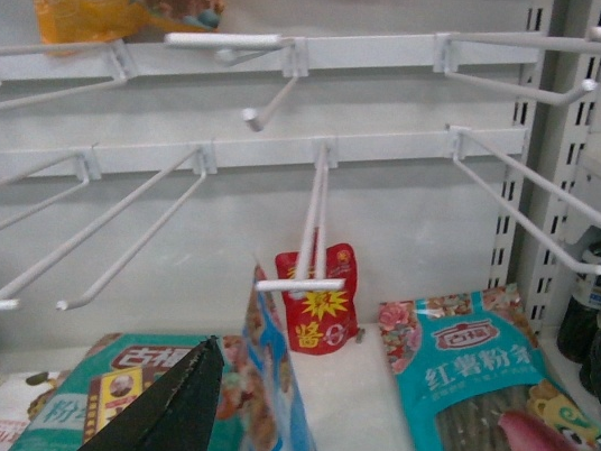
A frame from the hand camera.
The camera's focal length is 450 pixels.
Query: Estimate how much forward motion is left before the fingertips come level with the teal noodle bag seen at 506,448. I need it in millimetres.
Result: 192mm
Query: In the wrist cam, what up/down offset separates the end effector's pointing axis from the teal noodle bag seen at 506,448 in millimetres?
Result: Down 289mm
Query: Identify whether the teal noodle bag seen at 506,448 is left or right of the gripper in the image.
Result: Right
